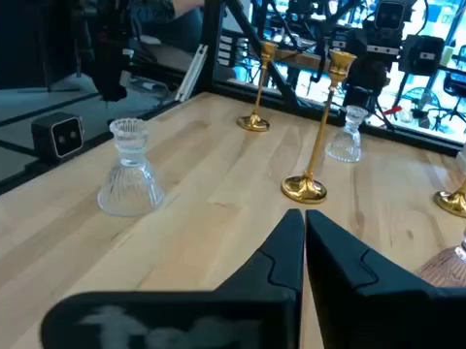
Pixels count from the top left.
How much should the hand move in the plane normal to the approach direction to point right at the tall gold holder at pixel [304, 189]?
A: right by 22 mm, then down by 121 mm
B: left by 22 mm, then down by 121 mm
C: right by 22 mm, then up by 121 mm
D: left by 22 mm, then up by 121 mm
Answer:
A
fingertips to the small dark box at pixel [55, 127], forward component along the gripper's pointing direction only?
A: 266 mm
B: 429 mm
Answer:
A
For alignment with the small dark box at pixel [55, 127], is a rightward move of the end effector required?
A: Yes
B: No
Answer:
B
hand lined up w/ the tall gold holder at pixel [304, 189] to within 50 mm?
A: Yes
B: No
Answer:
B
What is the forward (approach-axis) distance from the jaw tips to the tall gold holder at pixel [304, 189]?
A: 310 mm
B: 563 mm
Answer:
A
